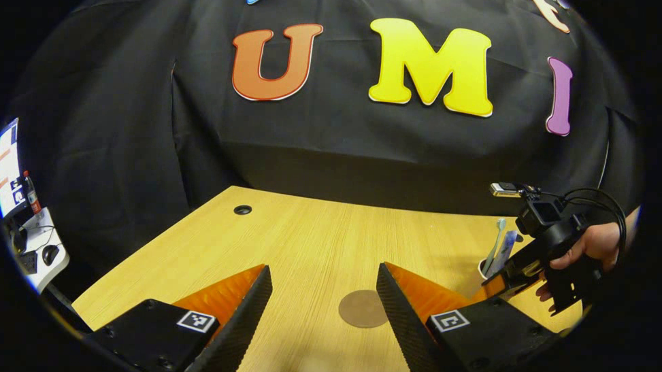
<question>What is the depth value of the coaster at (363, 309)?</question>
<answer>From where the picture was taken, the coaster at (363, 309) is about 28 centimetres away.</answer>
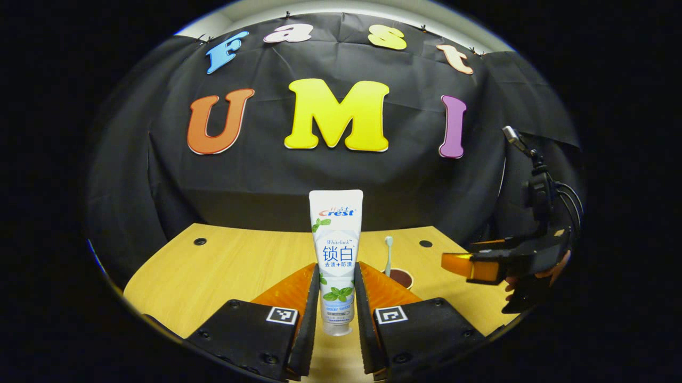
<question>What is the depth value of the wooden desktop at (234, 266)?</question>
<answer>From where the picture was taken, the wooden desktop at (234, 266) is about 36 centimetres away.</answer>
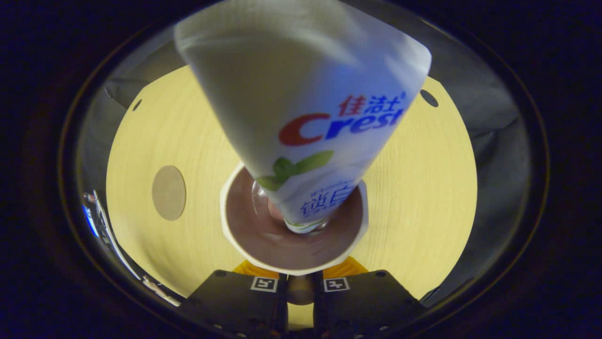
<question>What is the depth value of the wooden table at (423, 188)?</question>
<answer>From where the picture was taken, the wooden table at (423, 188) is about 17 centimetres away.</answer>
